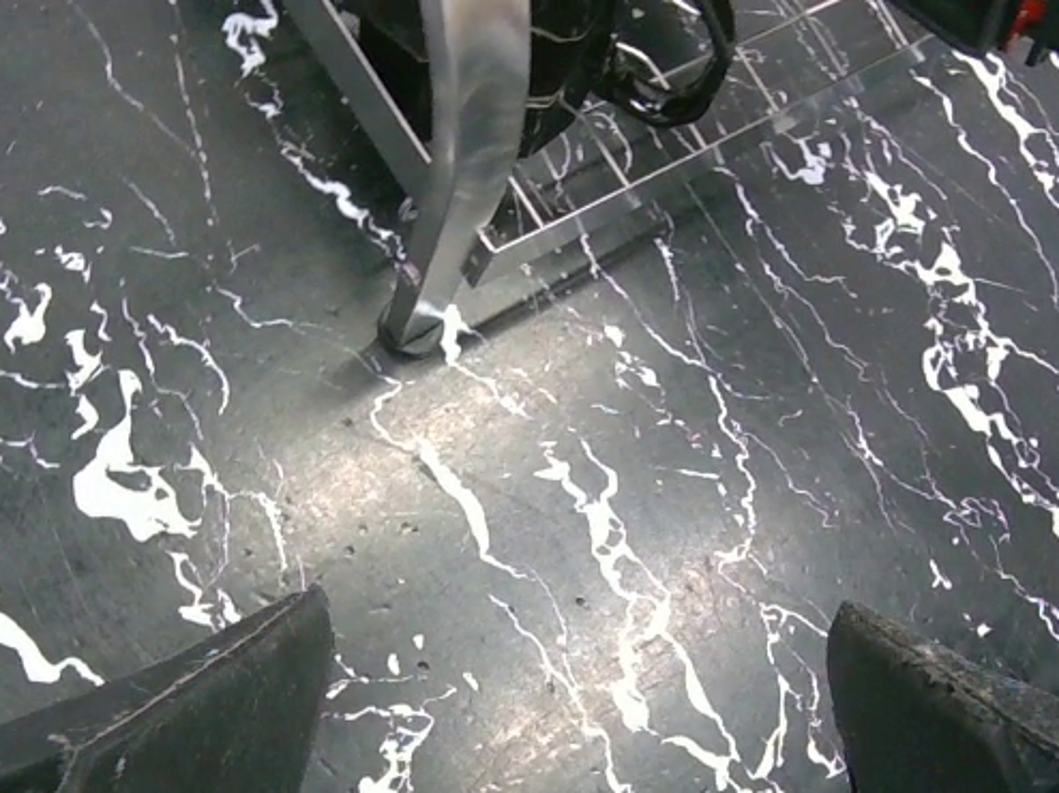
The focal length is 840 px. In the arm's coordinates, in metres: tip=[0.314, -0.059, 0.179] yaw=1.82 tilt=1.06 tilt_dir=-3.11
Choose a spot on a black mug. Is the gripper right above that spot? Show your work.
Black mug: at (579, 58)
Where the gripper would land: (418, 629)
Gap right in the picture ≈ 0.029 m
Gap up in the picture ≈ 0.173 m
Picture right, in the arm's axes = (cos(yaw), sin(yaw)) = (cos(1.82), sin(1.82)) = (-0.247, 0.969)
Picture up, in the arm's axes = (-sin(yaw), cos(yaw)) = (-0.969, -0.247)
Move = gap right × picture right + gap up × picture up = 0.029 × (-0.247, 0.969) + 0.173 × (-0.969, -0.247) = (-0.175, -0.015) m
Target = tip + move = (0.314, -0.059) + (-0.175, -0.015) = (0.139, -0.074) m
Length of the move = √((-0.175)² + (-0.015)²) = 0.176 m
Lined up (within 0.02 m)? 0.176 ≥ 0.02, so no
